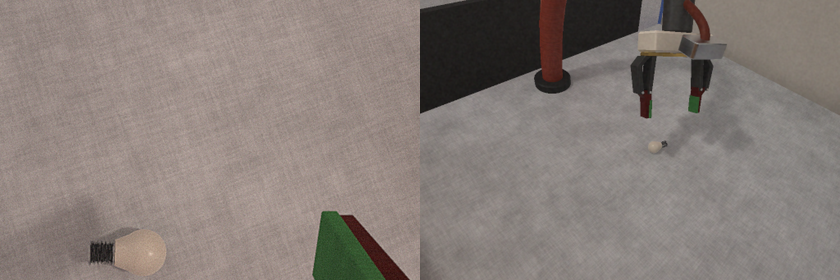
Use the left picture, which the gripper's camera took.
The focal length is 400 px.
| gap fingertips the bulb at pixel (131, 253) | 9.6 cm |
